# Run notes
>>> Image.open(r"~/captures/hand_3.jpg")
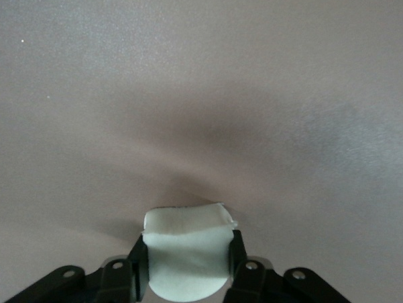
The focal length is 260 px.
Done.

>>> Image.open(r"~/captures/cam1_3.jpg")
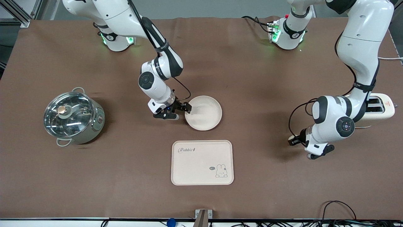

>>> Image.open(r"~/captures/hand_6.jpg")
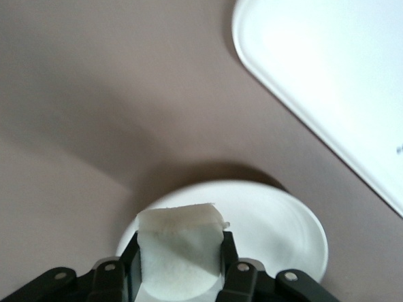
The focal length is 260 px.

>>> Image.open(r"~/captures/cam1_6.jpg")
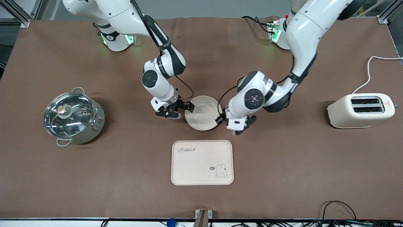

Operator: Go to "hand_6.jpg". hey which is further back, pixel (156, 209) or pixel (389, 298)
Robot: Pixel (389, 298)
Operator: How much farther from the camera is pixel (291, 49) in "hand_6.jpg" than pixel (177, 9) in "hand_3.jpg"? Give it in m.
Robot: 0.056 m
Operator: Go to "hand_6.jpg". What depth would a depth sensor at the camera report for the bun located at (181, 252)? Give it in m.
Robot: 0.136 m
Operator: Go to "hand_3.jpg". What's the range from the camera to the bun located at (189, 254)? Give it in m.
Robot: 0.135 m
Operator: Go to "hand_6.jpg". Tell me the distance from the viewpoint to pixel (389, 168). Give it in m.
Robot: 0.237 m
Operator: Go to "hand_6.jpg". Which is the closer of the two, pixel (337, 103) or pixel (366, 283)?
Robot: Pixel (337, 103)
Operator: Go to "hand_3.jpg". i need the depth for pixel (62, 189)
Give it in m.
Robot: 0.157 m
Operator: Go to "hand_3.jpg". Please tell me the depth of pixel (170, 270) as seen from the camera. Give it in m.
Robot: 0.136 m
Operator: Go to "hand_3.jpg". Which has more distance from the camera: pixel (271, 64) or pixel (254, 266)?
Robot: Pixel (271, 64)
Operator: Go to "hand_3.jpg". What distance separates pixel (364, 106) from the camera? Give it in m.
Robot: 0.148 m
